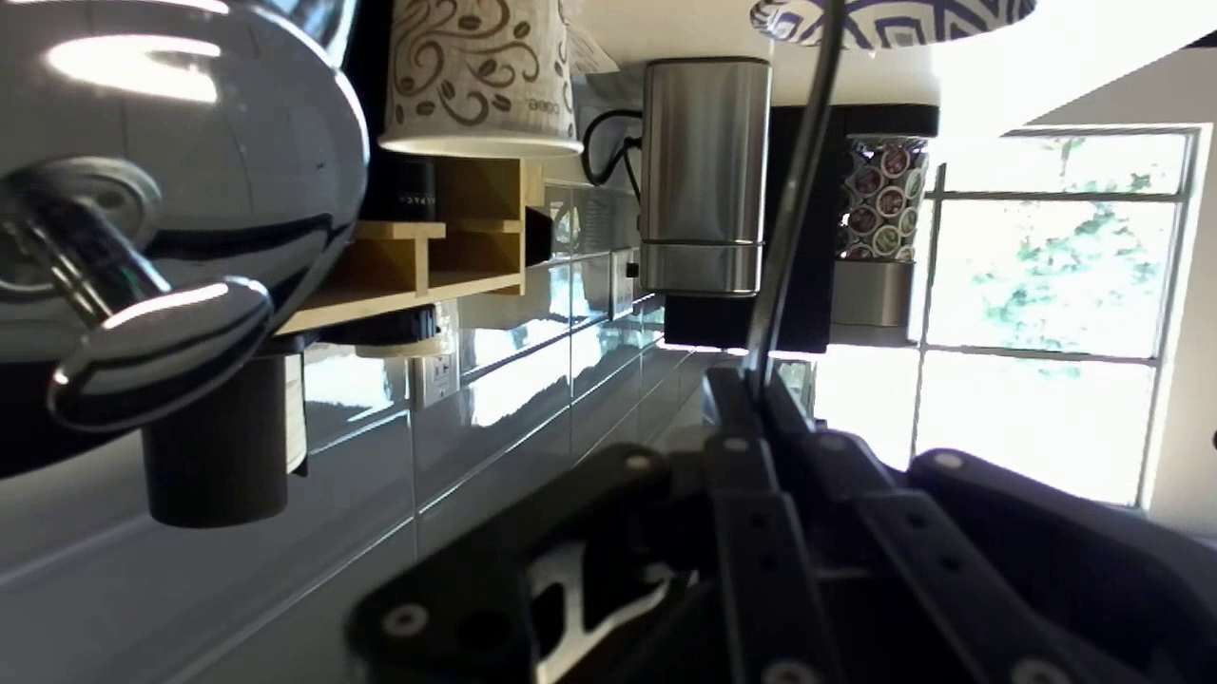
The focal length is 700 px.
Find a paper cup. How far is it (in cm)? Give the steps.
Location: (479, 69)
Edges: (389, 78), (569, 78)
Apparent size = 569 − 389 = 180 px
True size ≈ 7.3 cm
Depth = focal length × true size ÷ apparent size = 700 × 7.3 ÷ 180 = 28.4 cm
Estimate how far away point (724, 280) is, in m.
0.657
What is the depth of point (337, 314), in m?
0.315
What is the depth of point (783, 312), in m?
0.930
